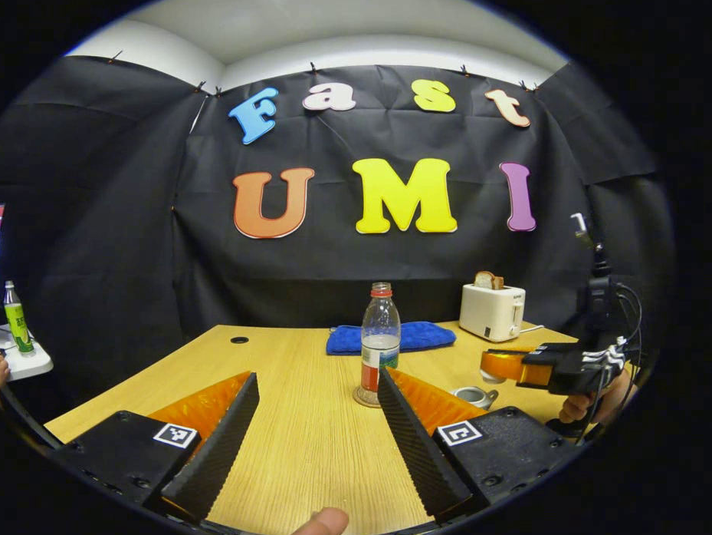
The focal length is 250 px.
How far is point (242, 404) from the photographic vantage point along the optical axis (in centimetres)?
9.9

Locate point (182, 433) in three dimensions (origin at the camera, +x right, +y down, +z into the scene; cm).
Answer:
(-6.2, 7.2, 5.2)

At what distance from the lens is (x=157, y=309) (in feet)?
1.913

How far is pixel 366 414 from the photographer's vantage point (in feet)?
0.992

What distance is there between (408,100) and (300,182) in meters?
0.622

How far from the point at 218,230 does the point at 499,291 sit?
0.895m

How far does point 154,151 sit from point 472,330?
1273 millimetres

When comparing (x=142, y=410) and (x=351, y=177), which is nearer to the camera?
(x=142, y=410)

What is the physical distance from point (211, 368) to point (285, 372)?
0.163 meters

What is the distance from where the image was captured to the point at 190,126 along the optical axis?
0.678 metres

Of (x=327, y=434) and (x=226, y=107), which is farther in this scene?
(x=226, y=107)

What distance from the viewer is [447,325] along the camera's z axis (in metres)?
0.769

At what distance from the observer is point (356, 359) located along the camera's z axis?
0.517 metres

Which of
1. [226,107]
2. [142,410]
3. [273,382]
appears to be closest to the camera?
[142,410]

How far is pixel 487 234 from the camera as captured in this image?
2.496 feet

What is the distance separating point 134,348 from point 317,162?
93.7cm

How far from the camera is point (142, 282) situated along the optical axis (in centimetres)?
53.8

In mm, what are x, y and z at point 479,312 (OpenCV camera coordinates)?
(372, 148, 647)

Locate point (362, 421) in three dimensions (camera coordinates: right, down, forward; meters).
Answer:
(0.019, 0.249, 0.283)

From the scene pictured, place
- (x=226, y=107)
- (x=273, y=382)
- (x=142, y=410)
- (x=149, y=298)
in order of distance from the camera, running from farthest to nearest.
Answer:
(x=226, y=107) → (x=149, y=298) → (x=273, y=382) → (x=142, y=410)

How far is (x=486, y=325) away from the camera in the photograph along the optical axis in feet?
1.990

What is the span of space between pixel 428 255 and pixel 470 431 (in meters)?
0.729

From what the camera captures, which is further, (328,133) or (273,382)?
(328,133)
